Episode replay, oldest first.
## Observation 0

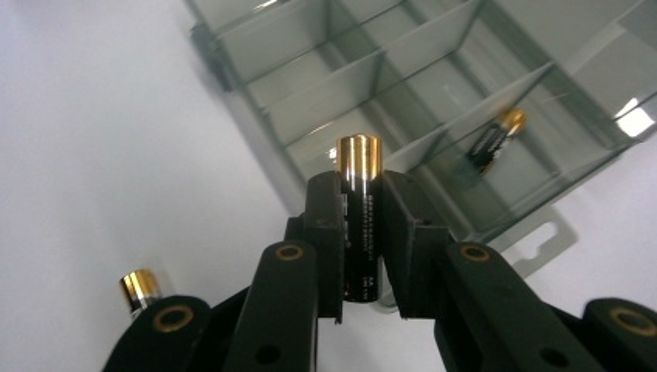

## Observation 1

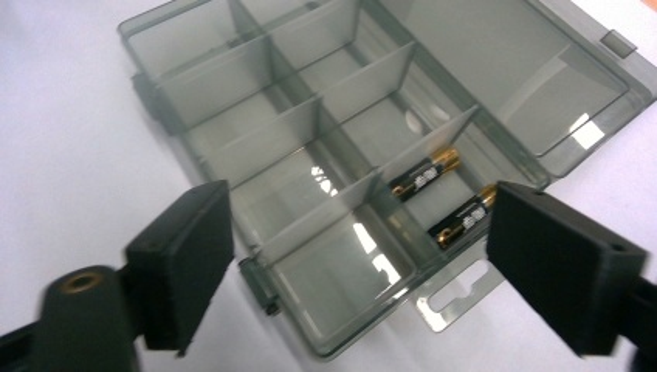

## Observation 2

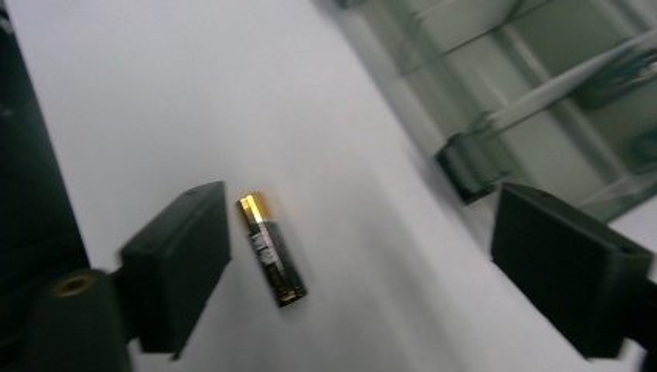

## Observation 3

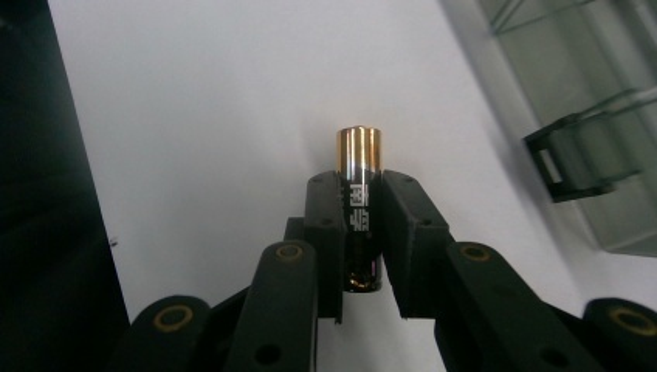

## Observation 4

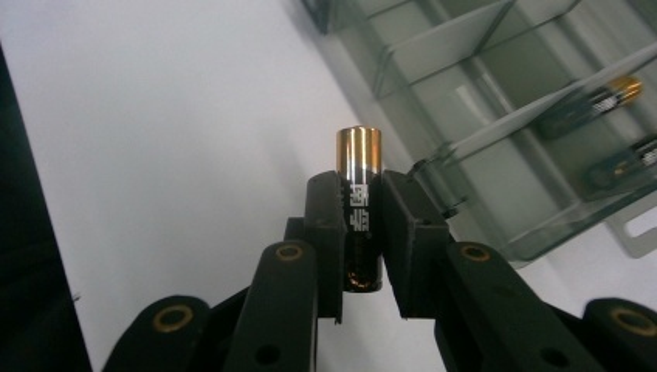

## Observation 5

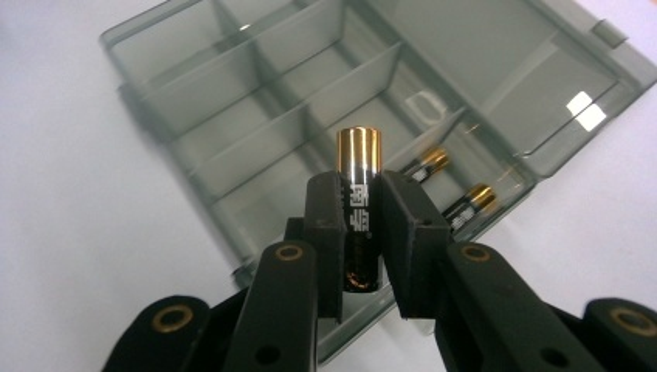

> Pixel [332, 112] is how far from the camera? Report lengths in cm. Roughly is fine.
19 cm.
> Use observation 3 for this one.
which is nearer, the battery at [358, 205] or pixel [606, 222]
The battery at [358, 205].
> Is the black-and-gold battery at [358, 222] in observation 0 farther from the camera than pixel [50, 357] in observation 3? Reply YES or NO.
NO.
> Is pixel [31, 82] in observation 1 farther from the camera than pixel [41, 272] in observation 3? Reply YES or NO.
YES.
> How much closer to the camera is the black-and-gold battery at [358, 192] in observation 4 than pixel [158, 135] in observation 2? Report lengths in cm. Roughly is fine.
8 cm.
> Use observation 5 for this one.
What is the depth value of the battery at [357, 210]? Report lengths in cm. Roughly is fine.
9 cm.
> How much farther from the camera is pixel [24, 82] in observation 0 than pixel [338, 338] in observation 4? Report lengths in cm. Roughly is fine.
5 cm.
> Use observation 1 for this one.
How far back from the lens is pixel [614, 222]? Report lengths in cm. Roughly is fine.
19 cm.
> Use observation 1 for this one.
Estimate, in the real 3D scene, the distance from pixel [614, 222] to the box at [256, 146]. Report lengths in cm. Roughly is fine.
20 cm.
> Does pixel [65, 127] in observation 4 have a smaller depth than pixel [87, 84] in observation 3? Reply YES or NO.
NO.
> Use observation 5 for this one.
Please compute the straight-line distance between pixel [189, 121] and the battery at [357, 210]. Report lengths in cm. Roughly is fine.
14 cm.
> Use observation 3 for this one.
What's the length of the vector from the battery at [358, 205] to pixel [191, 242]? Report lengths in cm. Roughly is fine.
7 cm.
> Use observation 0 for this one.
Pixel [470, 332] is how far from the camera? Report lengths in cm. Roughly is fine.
6 cm.
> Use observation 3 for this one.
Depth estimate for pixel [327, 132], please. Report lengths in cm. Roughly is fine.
14 cm.
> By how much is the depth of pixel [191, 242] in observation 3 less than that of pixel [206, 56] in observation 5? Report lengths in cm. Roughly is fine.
9 cm.
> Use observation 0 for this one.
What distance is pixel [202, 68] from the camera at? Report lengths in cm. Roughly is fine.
21 cm.
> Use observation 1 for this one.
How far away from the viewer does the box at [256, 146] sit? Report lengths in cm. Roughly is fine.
17 cm.
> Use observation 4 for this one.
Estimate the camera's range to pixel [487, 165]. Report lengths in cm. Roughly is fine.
17 cm.
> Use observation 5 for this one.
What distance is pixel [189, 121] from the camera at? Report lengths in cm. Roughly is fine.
20 cm.
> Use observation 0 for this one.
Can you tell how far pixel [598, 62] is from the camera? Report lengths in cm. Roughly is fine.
20 cm.
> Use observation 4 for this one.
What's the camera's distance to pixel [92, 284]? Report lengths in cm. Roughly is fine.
16 cm.
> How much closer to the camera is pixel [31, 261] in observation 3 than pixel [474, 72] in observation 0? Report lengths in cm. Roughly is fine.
7 cm.
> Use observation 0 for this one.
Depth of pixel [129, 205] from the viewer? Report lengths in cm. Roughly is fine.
18 cm.
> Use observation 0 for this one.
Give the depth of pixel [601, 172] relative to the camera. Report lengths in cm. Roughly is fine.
18 cm.
